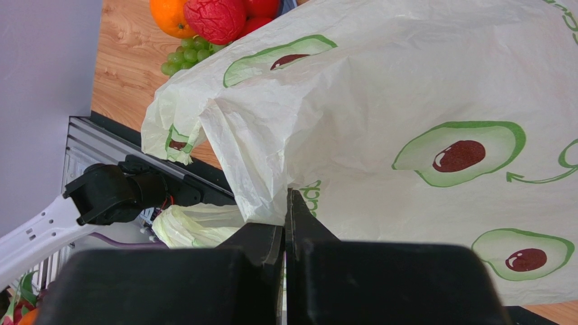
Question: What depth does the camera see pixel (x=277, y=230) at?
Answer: ~93 millimetres

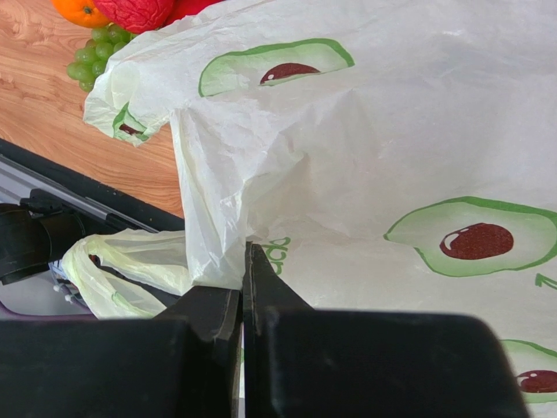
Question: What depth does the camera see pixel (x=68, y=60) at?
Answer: ~474 millimetres

